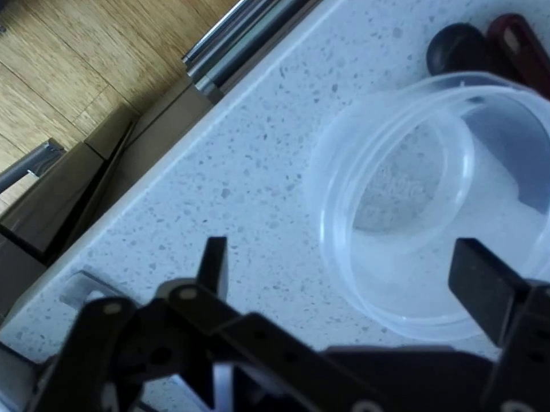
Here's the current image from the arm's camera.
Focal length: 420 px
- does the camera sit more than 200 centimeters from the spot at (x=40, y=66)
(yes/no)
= no
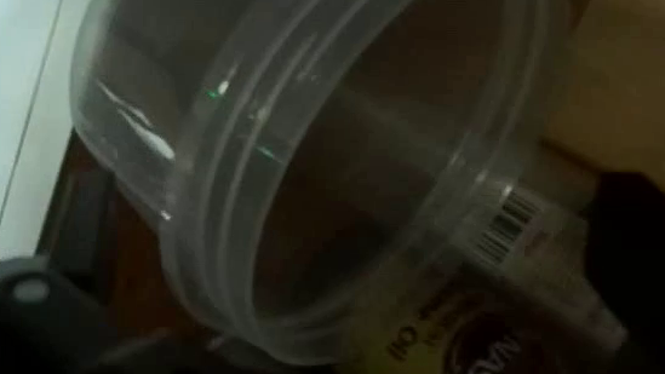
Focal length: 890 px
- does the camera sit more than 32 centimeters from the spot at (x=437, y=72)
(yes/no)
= no
